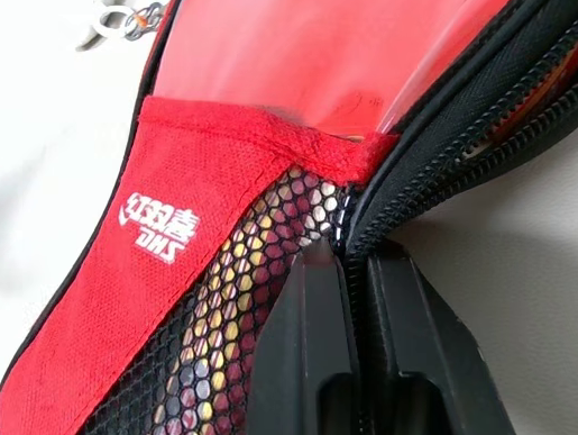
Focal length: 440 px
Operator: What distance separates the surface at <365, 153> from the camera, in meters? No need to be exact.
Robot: 0.09
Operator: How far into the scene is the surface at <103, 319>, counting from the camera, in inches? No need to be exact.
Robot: 5
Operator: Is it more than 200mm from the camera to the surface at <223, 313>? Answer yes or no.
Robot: no
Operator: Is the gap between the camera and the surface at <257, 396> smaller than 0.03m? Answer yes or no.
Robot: no
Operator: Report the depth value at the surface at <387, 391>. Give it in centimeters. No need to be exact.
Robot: 6
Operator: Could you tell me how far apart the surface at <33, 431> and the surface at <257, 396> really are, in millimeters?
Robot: 119
